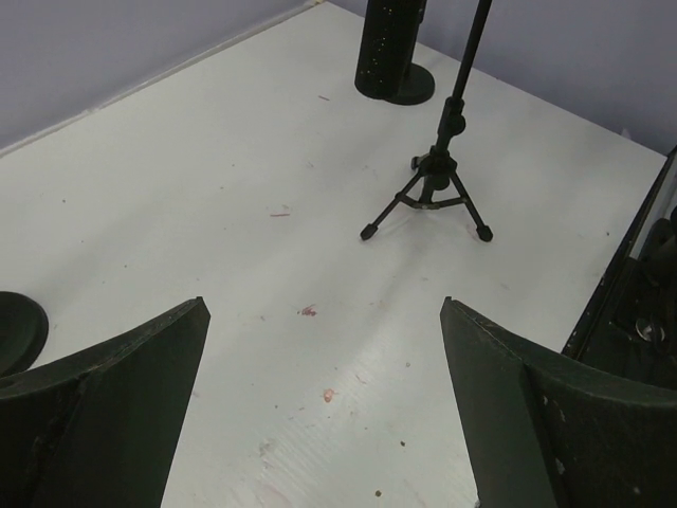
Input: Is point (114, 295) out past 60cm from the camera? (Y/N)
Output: N
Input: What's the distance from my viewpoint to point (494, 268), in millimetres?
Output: 496mm
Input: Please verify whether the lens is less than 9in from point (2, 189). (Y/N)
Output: N
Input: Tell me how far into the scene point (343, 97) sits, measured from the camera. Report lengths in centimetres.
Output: 67.5cm
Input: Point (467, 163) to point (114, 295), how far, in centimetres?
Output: 48.8cm
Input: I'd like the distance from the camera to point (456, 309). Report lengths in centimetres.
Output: 13.4cm
